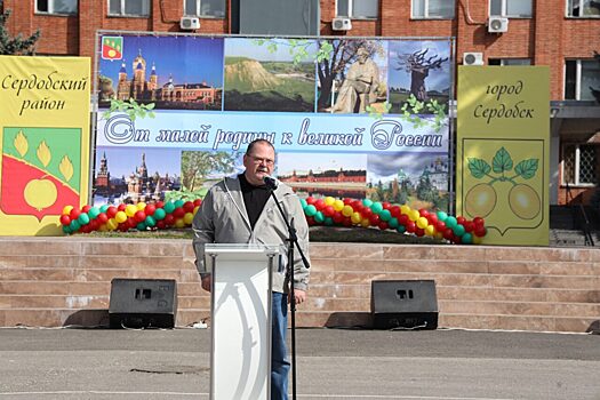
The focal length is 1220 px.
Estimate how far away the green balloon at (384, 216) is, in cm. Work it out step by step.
Edge pixels: (378, 215), (391, 215)
Physical size ≈ 26.5 cm
Size in the image = 391 - 378 = 13 px
Distance = focal length * physical size / size in the image = 1220 * 26.5 / 13 = 2486.9 cm
